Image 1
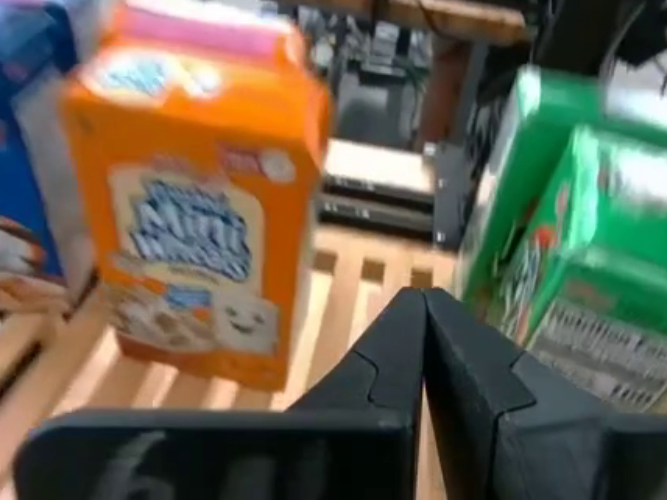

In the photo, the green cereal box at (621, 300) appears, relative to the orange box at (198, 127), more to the right.
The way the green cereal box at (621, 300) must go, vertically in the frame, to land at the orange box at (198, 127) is up.
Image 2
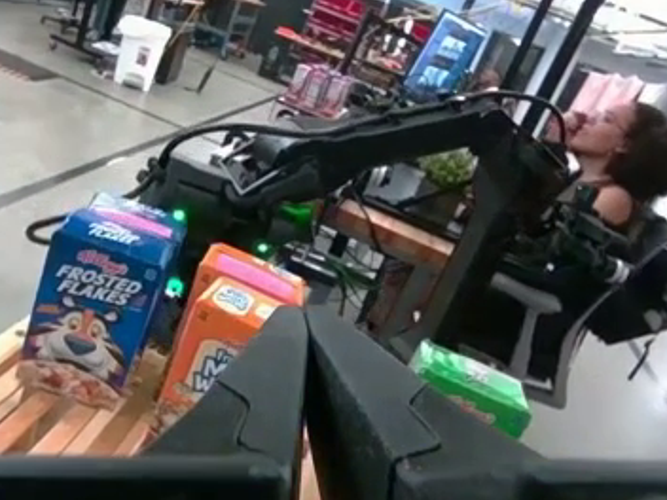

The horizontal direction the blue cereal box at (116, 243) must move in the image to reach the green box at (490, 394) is right.
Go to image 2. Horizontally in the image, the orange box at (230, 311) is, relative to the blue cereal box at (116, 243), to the right.
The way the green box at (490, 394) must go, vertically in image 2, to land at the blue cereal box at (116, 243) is up.
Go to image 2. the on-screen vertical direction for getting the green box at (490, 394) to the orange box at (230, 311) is up
